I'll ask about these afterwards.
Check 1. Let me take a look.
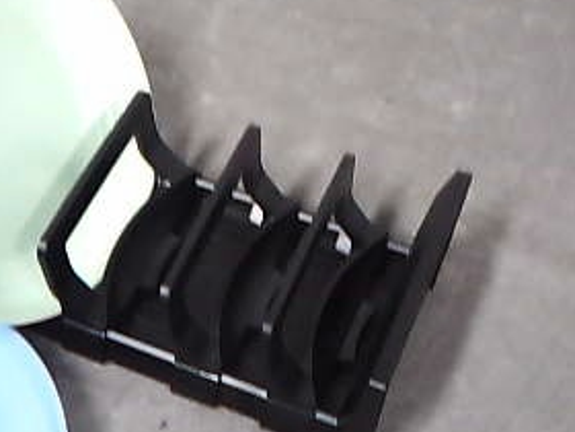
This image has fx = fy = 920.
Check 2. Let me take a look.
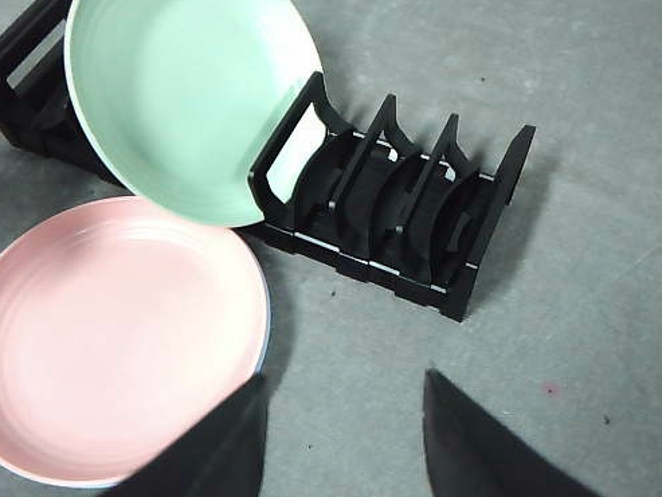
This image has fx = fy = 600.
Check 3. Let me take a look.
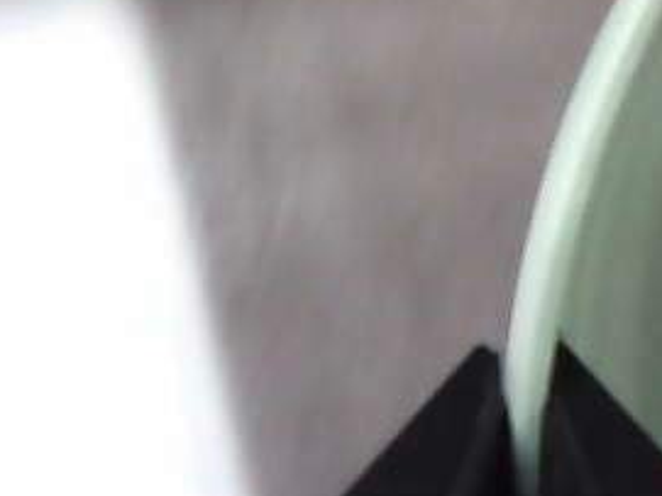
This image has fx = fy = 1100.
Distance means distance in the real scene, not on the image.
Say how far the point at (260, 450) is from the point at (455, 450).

around 9.4 inches

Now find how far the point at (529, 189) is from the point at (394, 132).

around 2.1 inches

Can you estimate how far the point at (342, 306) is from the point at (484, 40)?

around 5.0 inches

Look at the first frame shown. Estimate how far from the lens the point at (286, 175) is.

around 20.5 inches

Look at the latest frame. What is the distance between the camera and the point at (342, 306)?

around 14.0 inches

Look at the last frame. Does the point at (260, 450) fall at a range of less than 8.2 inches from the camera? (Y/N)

N

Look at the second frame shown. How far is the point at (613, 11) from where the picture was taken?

around 21.9 inches

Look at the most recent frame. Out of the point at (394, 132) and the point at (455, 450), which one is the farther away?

the point at (394, 132)

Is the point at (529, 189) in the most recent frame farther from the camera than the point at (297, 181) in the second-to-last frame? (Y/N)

N

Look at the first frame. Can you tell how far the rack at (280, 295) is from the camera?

around 15.0 inches

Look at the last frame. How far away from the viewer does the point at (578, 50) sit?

around 16.1 inches

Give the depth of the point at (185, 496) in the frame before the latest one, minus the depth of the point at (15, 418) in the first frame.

-13.1 inches

